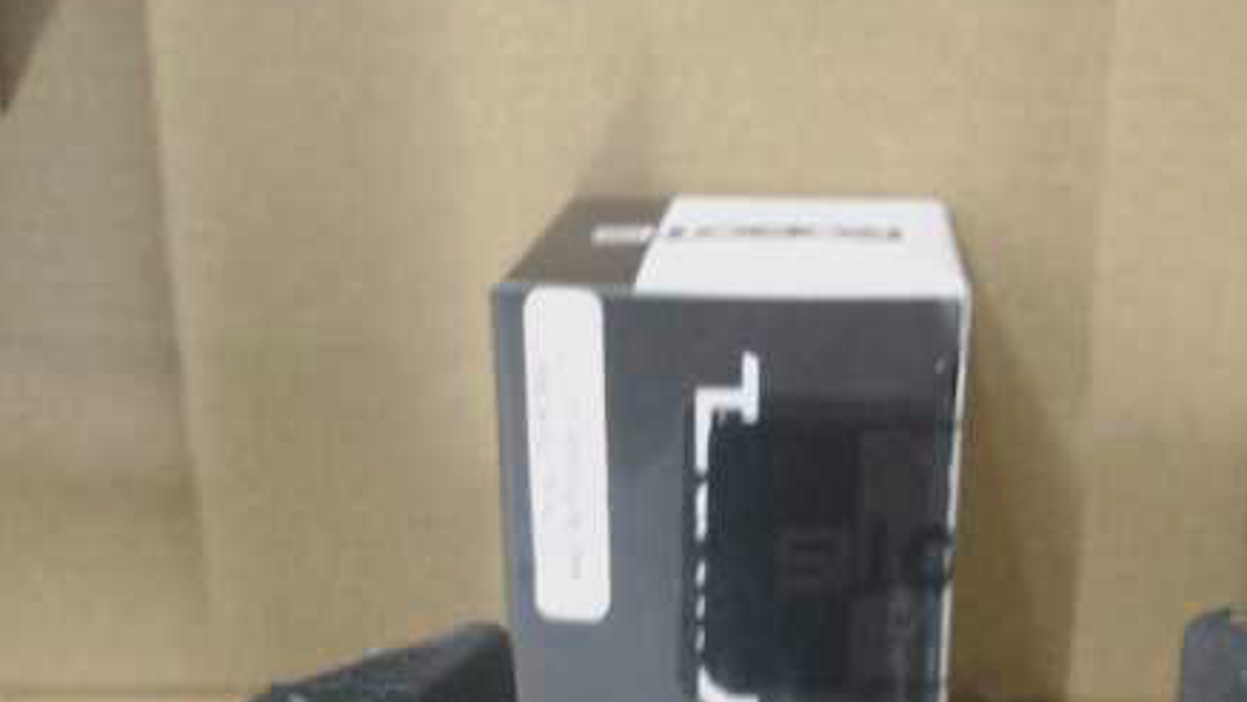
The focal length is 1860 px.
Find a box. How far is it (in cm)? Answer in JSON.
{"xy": [734, 372], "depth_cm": 18.2}
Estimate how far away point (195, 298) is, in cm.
23.6
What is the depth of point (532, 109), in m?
0.225
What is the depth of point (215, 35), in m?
0.223
